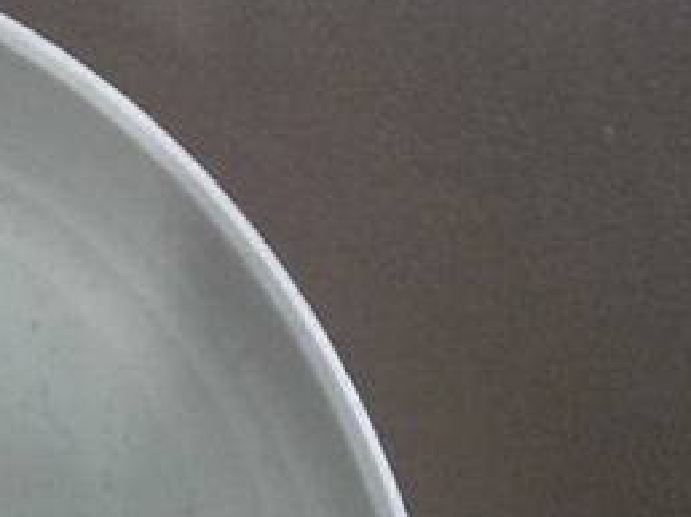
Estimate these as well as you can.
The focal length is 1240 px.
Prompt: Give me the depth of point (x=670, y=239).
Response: 0.164 meters

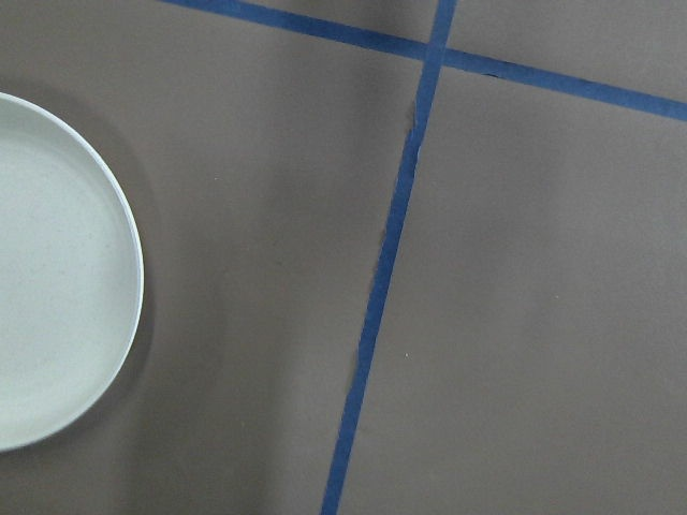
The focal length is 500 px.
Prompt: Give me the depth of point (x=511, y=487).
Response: 0.301 meters

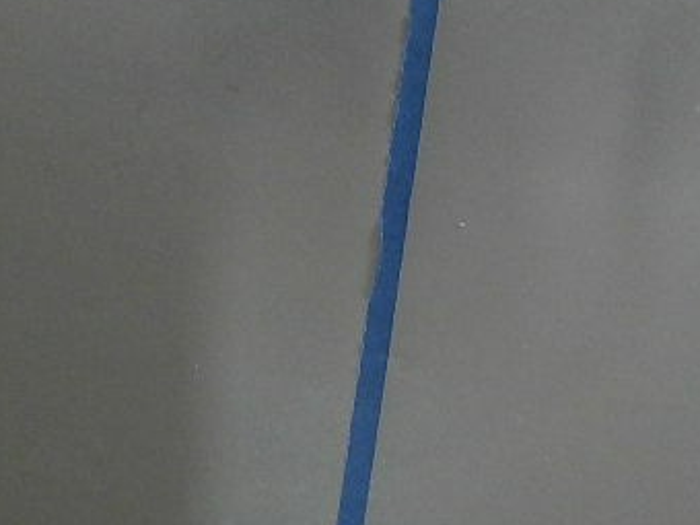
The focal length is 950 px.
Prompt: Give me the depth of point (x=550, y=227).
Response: 0.339 meters

